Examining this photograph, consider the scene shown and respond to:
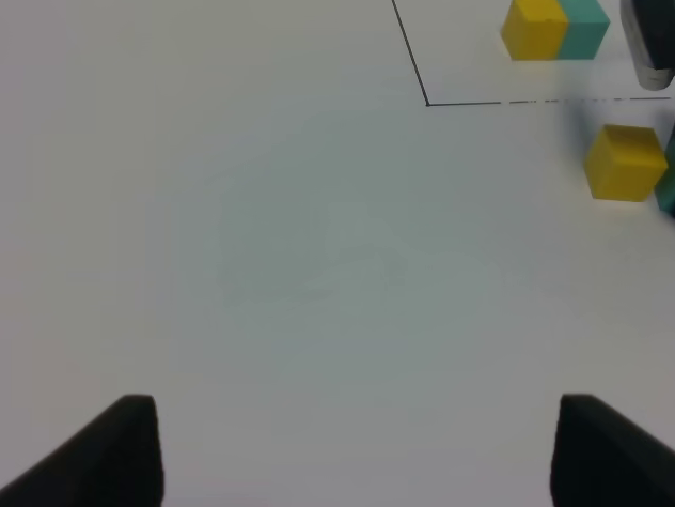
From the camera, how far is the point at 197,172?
482mm

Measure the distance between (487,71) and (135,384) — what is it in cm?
39.9

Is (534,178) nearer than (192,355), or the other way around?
(192,355)

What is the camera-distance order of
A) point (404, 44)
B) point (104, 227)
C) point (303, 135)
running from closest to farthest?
point (104, 227), point (303, 135), point (404, 44)

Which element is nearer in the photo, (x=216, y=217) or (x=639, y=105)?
(x=216, y=217)

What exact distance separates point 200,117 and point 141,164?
0.216 ft

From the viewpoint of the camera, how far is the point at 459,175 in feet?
1.629

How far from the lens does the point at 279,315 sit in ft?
1.352

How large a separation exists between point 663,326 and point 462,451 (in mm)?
166

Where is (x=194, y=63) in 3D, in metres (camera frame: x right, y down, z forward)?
(-0.122, -0.162, 0.558)

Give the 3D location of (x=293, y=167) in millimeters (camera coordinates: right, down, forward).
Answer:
(-34, -65, 492)

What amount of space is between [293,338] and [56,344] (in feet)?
0.460

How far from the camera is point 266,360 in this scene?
39.2 centimetres

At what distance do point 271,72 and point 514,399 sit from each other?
33.7cm

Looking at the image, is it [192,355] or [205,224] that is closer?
[192,355]

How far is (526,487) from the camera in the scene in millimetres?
355

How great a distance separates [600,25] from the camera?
1.874 feet

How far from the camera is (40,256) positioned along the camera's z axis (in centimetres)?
42.8

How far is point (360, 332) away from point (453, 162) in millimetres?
173

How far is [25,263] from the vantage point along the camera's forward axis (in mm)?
424

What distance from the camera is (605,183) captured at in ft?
1.579

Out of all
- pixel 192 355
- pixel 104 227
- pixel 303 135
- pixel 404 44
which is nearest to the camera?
pixel 192 355

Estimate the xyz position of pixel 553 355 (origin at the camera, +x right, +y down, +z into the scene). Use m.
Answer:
(0.134, 0.063, 0.407)
